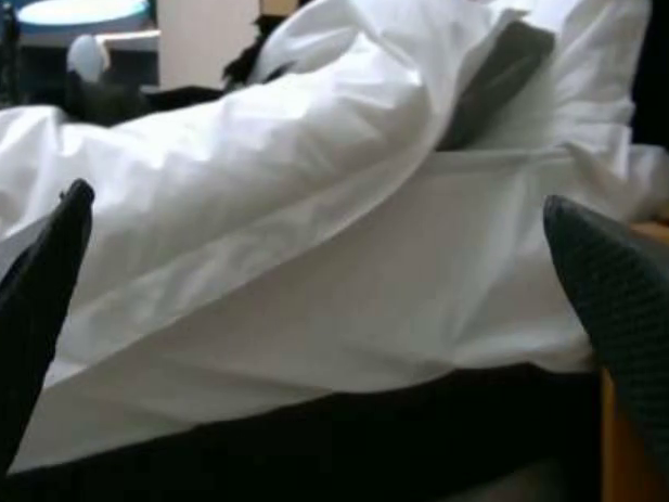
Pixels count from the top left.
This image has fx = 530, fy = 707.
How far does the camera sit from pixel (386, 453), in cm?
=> 60.5 centimetres
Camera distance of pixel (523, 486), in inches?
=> 29.3 inches
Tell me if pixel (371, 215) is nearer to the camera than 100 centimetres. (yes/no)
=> yes
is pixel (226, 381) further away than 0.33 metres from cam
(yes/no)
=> yes
